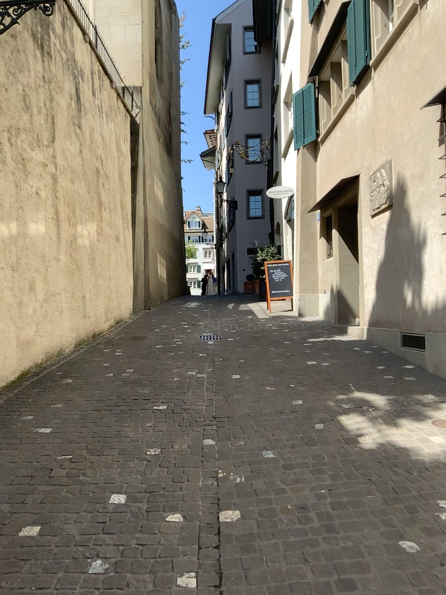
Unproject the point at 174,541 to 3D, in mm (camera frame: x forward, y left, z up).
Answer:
(2490, 250, -1234)

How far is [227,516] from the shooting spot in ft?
8.87

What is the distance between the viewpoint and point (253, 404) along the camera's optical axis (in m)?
4.53

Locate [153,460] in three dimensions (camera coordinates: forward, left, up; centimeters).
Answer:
(340, 48, -113)

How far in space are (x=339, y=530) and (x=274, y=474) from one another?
2.27 ft

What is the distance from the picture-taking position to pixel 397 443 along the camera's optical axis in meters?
3.56

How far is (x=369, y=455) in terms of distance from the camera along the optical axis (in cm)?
337

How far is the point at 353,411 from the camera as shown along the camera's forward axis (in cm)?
425

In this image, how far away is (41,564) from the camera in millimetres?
2285

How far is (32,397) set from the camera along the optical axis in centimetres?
479

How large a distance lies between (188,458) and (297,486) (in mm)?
820

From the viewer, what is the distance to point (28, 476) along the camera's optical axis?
315cm

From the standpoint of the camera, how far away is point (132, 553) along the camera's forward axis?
2.39 m

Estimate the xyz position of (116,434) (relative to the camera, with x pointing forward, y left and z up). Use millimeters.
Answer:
(3840, 835, -1075)

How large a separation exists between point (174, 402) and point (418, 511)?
2.48 metres
